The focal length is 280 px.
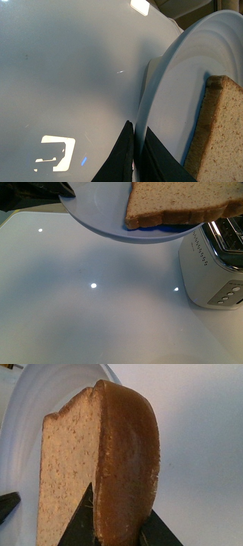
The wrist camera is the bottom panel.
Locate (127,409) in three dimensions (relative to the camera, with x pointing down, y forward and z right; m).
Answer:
(-0.014, 0.083, 0.002)

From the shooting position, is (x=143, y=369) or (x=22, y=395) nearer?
(x=22, y=395)

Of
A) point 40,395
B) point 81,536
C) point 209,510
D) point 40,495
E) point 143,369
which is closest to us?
point 81,536

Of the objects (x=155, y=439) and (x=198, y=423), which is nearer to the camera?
(x=155, y=439)

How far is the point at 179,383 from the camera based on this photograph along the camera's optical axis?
0.573 m

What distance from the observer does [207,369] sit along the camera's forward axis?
52.4 cm

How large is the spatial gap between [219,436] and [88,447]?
1.278 feet

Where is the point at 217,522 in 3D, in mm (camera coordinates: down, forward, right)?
(100, 442, 142)

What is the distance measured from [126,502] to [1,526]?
0.727 ft

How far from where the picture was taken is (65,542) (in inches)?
2.76

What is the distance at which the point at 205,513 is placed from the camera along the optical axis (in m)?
0.460

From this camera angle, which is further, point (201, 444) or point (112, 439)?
point (201, 444)

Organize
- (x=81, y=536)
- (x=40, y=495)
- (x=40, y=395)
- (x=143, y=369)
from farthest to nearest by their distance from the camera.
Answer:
1. (x=143, y=369)
2. (x=40, y=395)
3. (x=40, y=495)
4. (x=81, y=536)

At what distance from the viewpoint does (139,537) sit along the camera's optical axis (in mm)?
78

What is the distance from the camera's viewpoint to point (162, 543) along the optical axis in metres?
0.073

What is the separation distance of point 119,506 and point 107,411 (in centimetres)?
2.7

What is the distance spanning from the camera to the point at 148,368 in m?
0.668

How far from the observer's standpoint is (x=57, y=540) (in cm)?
15.5

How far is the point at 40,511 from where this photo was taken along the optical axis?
0.186 metres

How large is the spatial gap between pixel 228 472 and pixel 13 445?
1.067ft

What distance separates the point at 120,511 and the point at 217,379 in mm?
482

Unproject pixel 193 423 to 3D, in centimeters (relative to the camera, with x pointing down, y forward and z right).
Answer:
(-5.9, 52.2, 13.0)
